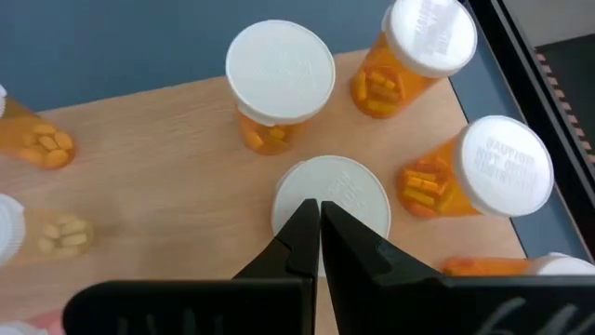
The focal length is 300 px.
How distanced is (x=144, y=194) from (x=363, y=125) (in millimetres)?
137

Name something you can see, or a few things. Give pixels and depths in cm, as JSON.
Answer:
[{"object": "white cap", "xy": [349, 190], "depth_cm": 11.9}]

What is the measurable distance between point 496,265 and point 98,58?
0.288 metres

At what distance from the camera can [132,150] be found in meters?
0.170

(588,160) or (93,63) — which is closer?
(93,63)

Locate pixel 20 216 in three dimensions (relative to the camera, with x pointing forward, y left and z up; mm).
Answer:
(103, 95, -18)

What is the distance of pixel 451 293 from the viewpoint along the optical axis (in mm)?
36

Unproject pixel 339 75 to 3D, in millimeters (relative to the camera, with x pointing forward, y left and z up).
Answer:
(202, -29, 60)

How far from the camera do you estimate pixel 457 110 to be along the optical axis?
0.212 metres

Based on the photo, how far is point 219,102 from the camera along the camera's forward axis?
184 mm

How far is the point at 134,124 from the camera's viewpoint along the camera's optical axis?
0.569 feet

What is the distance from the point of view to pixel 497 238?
19.4 cm

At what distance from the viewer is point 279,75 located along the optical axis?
12.1 centimetres

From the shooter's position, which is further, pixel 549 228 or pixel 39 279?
pixel 549 228

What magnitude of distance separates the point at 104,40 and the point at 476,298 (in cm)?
27.8

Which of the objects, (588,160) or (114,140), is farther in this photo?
(588,160)

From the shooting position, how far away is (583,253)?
249mm

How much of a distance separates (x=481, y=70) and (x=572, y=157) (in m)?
0.106
